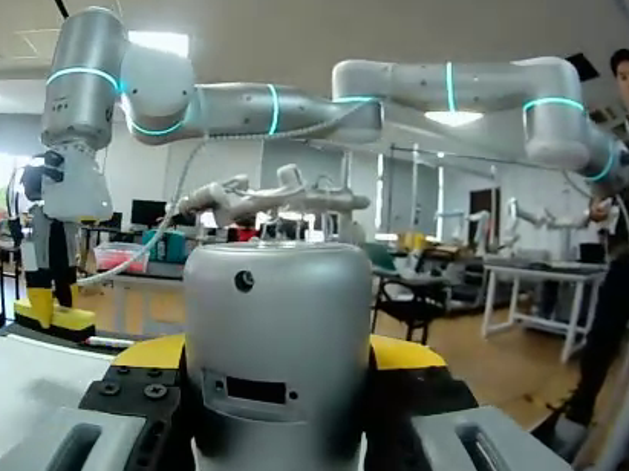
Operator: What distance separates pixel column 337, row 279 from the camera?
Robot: It's about 0.08 metres away.
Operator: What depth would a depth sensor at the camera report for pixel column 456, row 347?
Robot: 2.64 metres.
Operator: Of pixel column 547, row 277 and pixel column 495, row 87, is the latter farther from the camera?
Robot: No
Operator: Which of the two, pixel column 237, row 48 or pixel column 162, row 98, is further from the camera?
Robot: My answer is pixel column 237, row 48.
